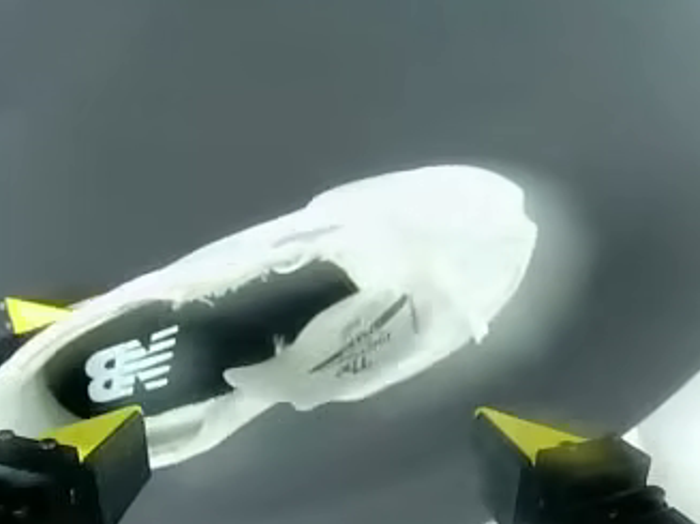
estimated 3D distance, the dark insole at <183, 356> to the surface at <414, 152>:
0.177 m
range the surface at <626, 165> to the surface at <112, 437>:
0.356 m
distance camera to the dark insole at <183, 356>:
0.213 m
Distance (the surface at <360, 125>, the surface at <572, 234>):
0.161 m
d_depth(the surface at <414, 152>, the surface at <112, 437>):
0.182 m
